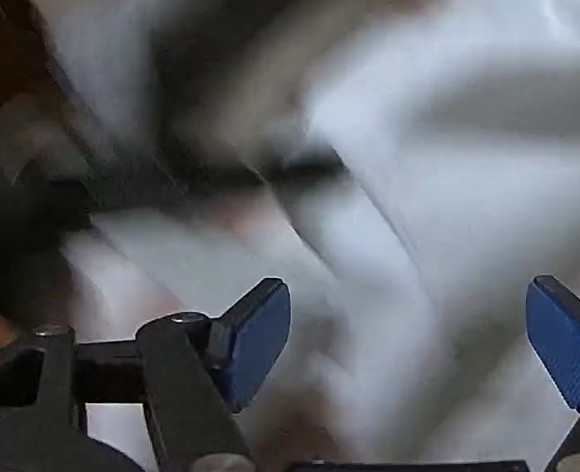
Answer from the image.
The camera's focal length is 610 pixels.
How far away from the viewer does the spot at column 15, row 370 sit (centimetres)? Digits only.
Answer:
8.5
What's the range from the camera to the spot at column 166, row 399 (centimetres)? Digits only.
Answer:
7.6
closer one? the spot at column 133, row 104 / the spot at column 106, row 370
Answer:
spot at column 106, row 370
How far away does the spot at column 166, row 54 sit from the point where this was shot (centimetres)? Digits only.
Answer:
48.6
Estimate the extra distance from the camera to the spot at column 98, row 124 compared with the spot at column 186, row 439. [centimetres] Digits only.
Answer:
44.5
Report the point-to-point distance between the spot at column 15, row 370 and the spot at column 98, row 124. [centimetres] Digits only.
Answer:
45.9
